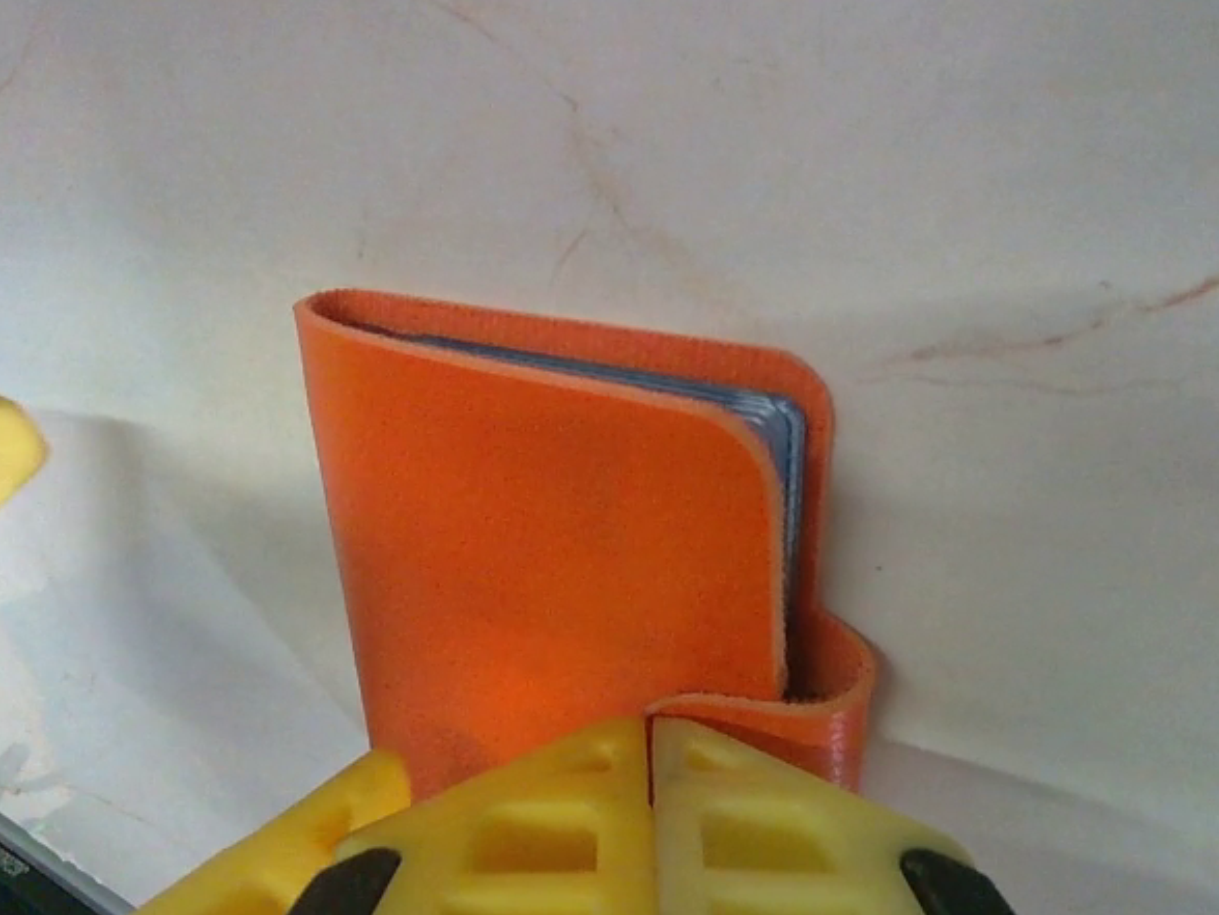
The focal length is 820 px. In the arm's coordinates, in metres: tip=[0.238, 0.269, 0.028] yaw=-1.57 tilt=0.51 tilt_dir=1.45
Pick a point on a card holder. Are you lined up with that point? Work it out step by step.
Card holder: at (540, 552)
Going straight down, the gripper lands at: (712, 678)
Offset right in the picture ≈ -0.017 m
Offset up in the picture ≈ 0.021 m
Picture right, in the arm's axes = (cos(yaw), sin(yaw)) = (cos(-1.57), sin(-1.57)) = (0.001, -1.000)
Picture up, in the arm's axes = (-sin(yaw), cos(yaw)) = (1.000, 0.001)
Move = offset right · picture right + offset up · picture up = -0.017 · (0.001, -1.000) + 0.021 · (1.000, 0.001) = (0.021, 0.017) m
Target = tip + move = (0.238, 0.269) + (0.021, 0.017) = (0.259, 0.286) m
Distance to move = √(0.021² + 0.017²) = 0.027 m
Lined up (within 0.02 m)? 0.027 ≥ 0.02, so no
